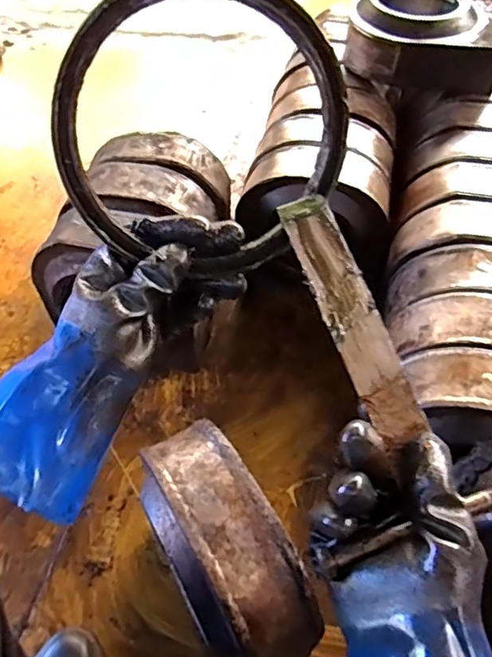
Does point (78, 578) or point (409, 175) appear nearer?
point (78, 578)

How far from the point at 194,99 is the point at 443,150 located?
3.163ft

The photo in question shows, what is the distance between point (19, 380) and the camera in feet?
1.171

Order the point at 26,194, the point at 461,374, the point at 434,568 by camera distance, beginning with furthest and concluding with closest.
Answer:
the point at 26,194, the point at 461,374, the point at 434,568

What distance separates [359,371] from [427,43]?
0.947 meters

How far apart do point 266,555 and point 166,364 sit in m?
0.540

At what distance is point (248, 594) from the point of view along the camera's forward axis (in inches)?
21.37

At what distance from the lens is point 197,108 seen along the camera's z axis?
1.663 meters

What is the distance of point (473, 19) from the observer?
1077mm

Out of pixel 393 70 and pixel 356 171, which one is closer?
pixel 356 171

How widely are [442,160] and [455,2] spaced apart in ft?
1.300

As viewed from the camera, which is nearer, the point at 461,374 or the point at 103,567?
the point at 461,374

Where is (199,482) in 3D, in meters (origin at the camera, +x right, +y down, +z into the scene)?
(-0.051, 0.171, 0.601)

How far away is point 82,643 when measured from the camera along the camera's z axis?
737 mm

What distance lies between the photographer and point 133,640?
2.524 feet

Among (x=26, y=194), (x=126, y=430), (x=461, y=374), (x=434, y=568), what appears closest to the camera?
(x=434, y=568)

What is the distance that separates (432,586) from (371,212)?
30.48 inches

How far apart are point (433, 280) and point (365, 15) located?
25.88 inches

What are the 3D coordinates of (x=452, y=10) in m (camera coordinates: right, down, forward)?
(0.418, -0.644, 1.092)

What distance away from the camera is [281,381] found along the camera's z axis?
107.7 centimetres

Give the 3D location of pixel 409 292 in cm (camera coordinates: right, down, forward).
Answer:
(25.6, -5.7, 85.1)

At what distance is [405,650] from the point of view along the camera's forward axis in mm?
290

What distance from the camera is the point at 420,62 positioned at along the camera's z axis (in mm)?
1078
